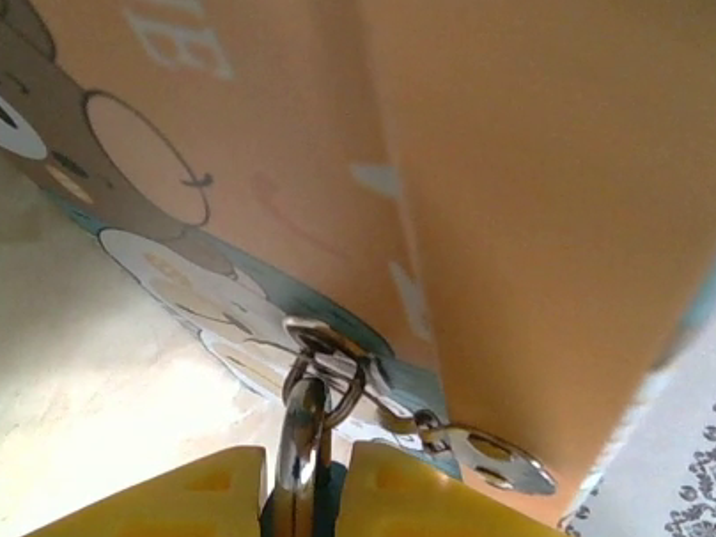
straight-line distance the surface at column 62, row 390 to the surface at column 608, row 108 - 3.7 in
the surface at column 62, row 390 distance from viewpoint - 4.2 in
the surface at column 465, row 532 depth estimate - 2.9 in
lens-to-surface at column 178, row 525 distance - 2.8 in
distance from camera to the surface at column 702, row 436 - 26.7 in
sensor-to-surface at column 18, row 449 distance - 4.0 in
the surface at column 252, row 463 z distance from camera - 3.3 in
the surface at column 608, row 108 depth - 1.5 in
